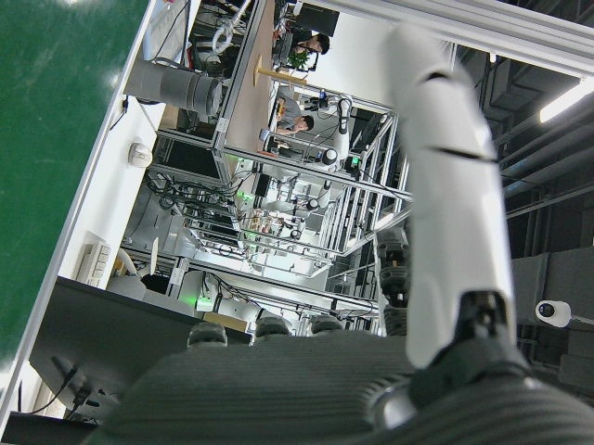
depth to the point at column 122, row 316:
0.49 m.
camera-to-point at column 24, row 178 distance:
0.22 m.
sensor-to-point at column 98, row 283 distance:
1.06 m.
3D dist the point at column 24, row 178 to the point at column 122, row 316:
0.30 m.
